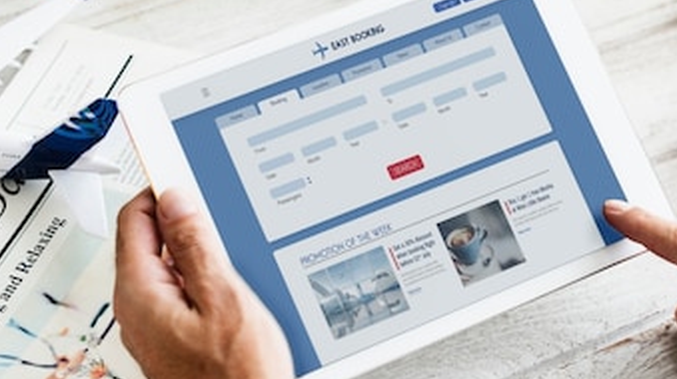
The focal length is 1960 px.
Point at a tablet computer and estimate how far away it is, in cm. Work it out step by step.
Pixel: (404, 158)
Edges: (156, 190), (628, 122)
Span in pixels = √((628 - 156)² + (190 - 122)²) = 477 px
True span ≈ 22.5 cm
Depth = focal length × true span / span in pixels = 1960 × 22.5 / 477 = 92.5 cm
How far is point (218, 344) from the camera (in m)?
0.877
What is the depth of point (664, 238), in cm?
91.8
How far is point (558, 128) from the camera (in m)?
0.941
